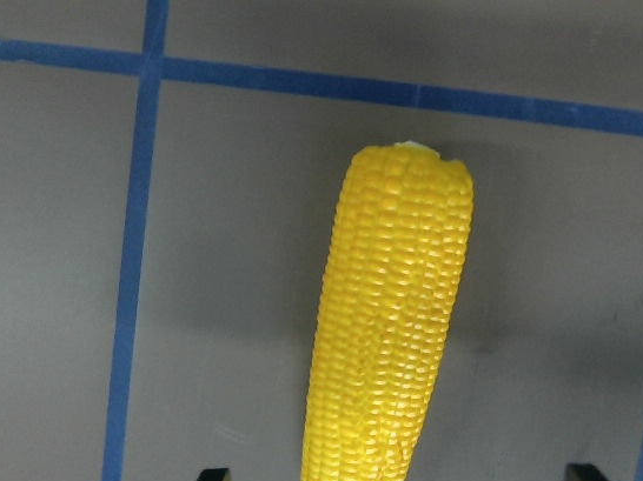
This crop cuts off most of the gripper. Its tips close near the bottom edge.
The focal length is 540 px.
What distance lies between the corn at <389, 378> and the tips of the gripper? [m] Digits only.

0.043

